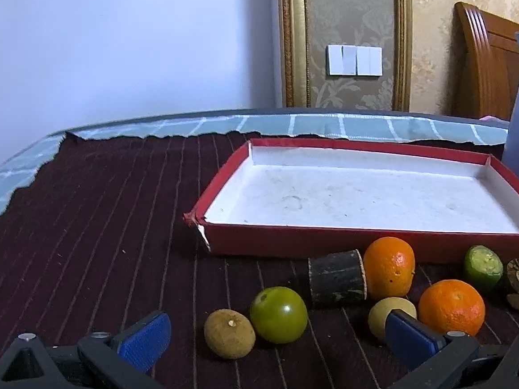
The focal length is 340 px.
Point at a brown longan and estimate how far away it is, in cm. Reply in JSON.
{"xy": [229, 334], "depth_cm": 17.4}
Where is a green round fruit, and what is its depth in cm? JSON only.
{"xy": [278, 315], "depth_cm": 17.9}
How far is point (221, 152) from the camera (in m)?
0.464
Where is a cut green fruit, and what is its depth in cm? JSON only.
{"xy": [483, 267], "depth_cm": 20.4}
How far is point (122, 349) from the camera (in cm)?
9.4
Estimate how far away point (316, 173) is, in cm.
38.4
